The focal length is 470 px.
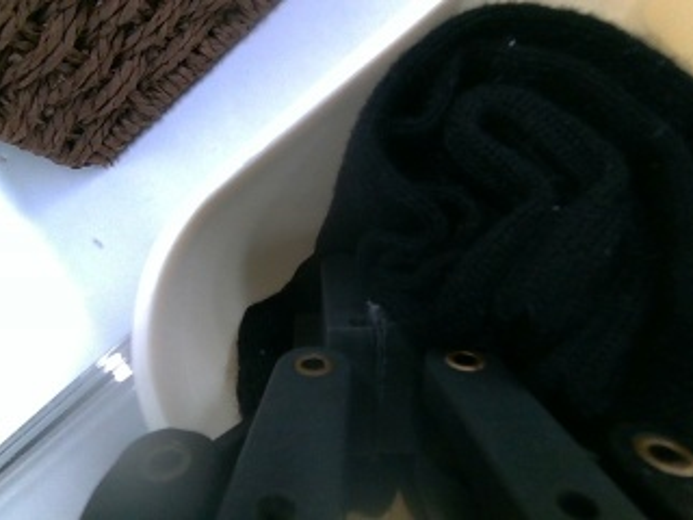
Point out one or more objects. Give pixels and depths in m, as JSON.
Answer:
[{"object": "black knitted roll", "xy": [551, 204], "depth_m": 0.058}]

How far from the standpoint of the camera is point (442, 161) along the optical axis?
67 mm

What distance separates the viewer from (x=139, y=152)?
0.153 meters

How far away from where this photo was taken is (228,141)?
14.7cm

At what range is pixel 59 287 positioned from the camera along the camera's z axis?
154 mm

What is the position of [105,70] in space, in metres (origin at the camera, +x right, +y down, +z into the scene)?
(-0.066, -0.052, 0.124)

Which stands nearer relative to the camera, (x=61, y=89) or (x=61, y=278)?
(x=61, y=89)

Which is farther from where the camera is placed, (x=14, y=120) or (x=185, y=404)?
(x=14, y=120)

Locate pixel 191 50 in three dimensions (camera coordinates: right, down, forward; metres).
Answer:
(-0.047, -0.064, 0.141)

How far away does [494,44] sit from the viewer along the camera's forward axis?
6.4 centimetres

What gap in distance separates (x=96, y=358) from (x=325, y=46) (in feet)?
0.405

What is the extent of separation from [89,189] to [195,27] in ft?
0.215

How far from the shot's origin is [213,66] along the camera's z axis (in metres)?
0.150

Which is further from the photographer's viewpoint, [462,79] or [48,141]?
[48,141]

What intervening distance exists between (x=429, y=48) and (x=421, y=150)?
1.3 cm

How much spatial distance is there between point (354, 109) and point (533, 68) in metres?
0.024

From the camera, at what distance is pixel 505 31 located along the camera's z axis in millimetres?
64

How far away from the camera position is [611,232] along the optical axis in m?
0.055
